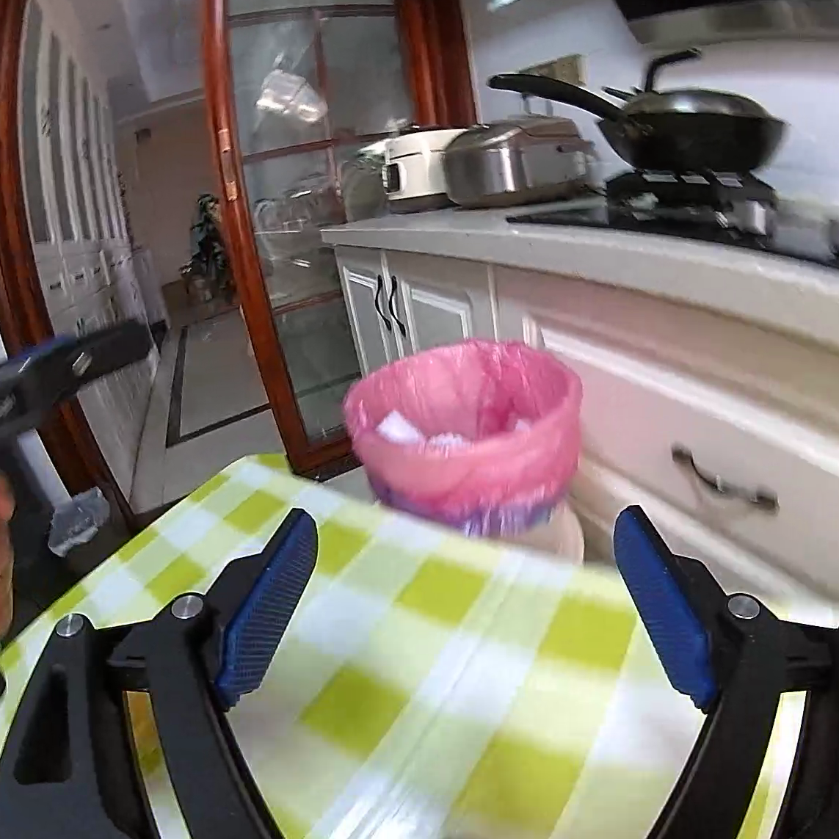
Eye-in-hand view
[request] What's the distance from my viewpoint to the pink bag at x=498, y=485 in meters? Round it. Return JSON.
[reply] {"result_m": 0.37}
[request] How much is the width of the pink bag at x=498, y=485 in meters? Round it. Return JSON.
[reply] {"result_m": 0.21}
